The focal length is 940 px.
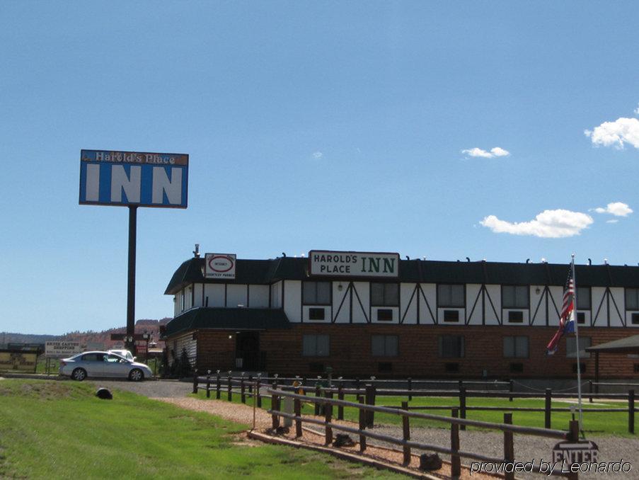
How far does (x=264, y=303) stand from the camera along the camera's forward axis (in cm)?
5372

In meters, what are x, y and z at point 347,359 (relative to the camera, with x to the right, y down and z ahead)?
(1.57, 6.60, 51.78)

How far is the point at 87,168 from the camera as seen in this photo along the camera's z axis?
2131 inches

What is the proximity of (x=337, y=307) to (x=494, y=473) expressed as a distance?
3752 cm

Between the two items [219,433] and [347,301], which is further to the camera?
[347,301]

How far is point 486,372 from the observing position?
52.8 meters

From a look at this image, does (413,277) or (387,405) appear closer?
(387,405)

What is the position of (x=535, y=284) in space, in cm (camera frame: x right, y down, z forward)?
(1254, 257, 5434)

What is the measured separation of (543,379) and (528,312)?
3895mm

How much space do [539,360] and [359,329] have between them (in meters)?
10.7

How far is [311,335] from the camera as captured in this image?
5178 centimetres

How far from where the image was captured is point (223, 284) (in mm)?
53000

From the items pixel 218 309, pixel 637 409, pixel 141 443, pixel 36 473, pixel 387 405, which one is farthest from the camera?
pixel 218 309

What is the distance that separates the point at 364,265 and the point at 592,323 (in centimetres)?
1418

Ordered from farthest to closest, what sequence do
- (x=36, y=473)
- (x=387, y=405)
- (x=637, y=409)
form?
1. (x=387, y=405)
2. (x=637, y=409)
3. (x=36, y=473)

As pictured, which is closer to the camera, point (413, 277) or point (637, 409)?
point (637, 409)

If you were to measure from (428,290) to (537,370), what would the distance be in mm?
7758

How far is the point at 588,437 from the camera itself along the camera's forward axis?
22625 mm

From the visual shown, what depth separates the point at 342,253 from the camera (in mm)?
52094

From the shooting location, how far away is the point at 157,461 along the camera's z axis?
1644cm

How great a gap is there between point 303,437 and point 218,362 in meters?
30.4

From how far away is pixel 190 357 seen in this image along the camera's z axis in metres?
52.5

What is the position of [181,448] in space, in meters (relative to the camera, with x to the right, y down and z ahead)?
(-2.79, 4.21, 18.91)
